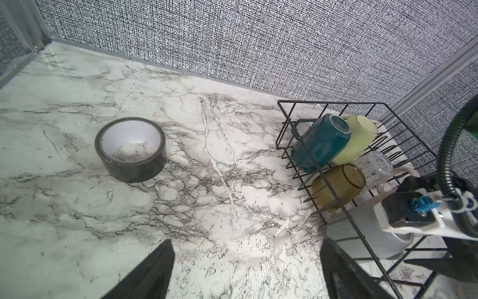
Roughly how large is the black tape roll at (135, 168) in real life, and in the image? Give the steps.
Real span ≈ 10.2 cm
Edge pixels: (128, 117), (132, 182)
Span in the image = √((132 − 128)² + (182 − 117)²) = 65 px
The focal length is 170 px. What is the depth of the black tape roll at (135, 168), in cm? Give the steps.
Distance = focal length × real span / span in the image = 170 × 10.2 / 65 = 26.7 cm
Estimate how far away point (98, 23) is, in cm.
41.0
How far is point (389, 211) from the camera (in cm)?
19.4
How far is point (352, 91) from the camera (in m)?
0.657
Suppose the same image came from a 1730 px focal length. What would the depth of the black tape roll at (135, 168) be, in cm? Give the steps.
Distance = focal length × real span / span in the image = 1730 × 10.2 / 65 = 271.5 cm
